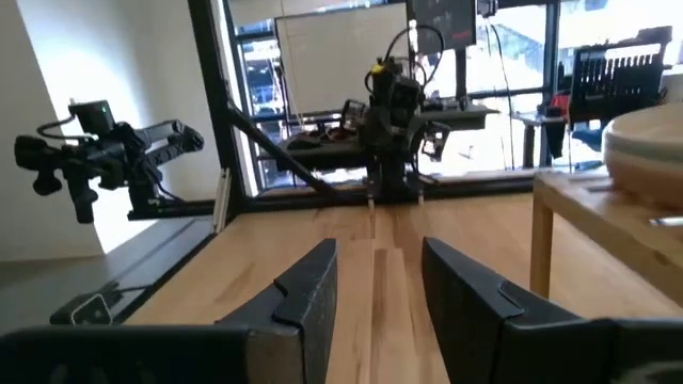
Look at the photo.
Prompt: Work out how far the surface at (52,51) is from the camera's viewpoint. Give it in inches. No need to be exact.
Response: 96 inches

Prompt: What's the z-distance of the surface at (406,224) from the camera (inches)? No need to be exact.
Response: 25 inches

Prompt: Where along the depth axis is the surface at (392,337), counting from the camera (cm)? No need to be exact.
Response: 36 centimetres

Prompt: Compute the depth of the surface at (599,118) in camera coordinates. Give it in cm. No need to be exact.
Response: 208 centimetres

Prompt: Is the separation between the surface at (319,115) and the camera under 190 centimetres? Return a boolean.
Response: False

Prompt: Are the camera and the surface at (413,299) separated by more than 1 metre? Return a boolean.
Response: False

